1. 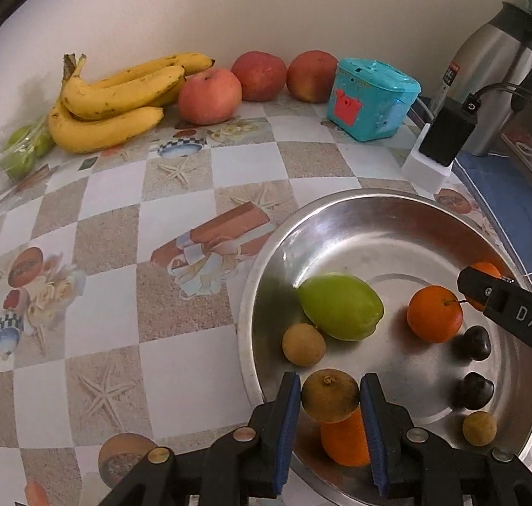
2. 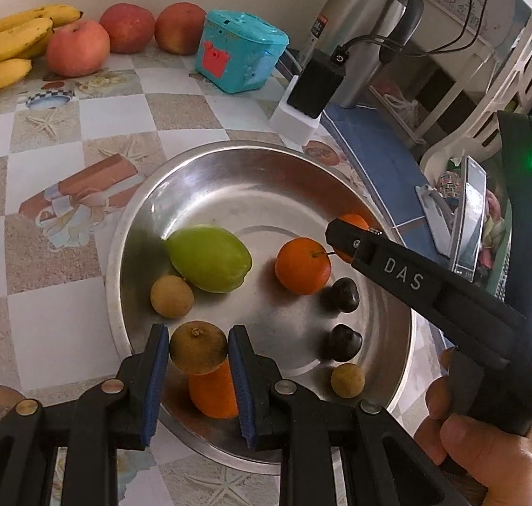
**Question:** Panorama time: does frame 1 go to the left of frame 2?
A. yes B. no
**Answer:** A. yes

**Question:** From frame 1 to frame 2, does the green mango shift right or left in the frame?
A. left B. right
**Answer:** A. left

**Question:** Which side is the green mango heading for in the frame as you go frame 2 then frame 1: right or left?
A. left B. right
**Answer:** B. right

